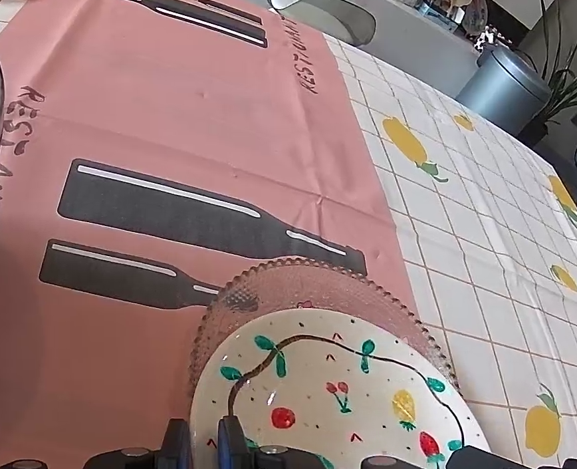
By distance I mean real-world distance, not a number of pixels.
### Kindly provide the distance between pixel [280, 40] and pixel [20, 16]. Round it.
25 cm

### Which is the closer of the two, pixel [548, 144] or pixel [363, 128]?
Pixel [363, 128]

### How far from pixel [326, 22] is pixel [363, 128]? Round it.
90 cm

### How far is pixel [153, 255] from where the picture was taken? Round it.
22 cm

### More than 84 cm between the camera and pixel [505, 282]?
No

### Determine the distance from pixel [548, 144] to pixel [505, 282]. Round it.
220 cm

### From the camera's point of view, is pixel [280, 40] more than 100 cm away?
No

### Pixel [326, 22] further away than pixel [20, 16]?
Yes

